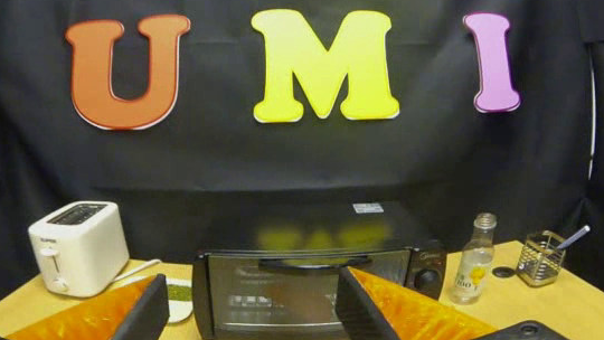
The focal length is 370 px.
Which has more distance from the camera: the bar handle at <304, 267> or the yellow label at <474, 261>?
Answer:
The yellow label
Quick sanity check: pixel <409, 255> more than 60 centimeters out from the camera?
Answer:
No
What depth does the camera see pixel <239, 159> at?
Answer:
73.3 centimeters
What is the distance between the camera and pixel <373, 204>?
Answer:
57.5 centimeters
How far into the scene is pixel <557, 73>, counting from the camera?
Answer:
74.8 centimeters
